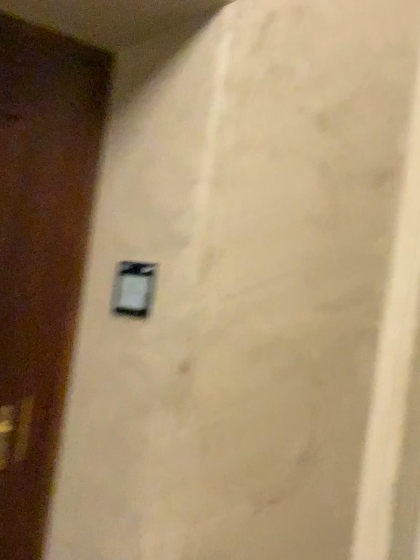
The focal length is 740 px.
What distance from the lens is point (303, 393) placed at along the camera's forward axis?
2.99 m

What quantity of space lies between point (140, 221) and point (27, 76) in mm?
696

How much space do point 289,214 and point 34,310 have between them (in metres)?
1.07

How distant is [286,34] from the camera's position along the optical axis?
285 centimetres

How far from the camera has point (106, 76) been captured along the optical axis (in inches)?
120

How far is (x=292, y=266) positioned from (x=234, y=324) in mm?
360

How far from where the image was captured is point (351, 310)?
3.14 meters

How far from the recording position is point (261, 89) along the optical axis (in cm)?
280

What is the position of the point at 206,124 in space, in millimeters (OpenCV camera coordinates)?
(-11, -559, 2673)

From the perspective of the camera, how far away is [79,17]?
2.80 metres

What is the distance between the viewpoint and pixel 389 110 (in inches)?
125

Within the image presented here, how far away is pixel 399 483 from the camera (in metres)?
3.14

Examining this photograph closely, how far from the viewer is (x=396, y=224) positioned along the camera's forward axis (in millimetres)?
3156

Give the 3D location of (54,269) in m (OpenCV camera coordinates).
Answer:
(-0.61, -0.04, 2.97)

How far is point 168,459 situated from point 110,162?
120cm

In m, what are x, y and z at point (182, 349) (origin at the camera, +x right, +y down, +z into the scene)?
(-0.10, 0.25, 2.66)

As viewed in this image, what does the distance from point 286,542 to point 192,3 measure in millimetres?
2107

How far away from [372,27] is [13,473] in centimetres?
233
